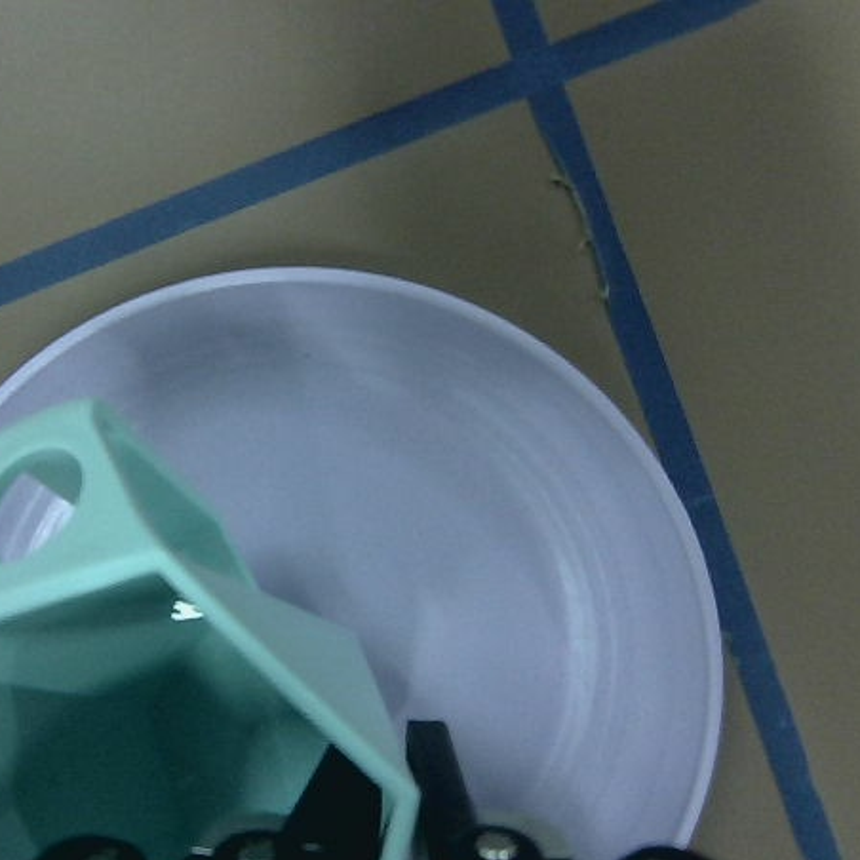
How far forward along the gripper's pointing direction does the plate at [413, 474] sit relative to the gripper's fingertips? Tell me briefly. Approx. 2.8 inches.
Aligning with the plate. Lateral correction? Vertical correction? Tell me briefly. 0.5 inches right and 1.8 inches up.
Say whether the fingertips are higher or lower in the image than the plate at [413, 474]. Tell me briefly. The fingertips are lower in the image.
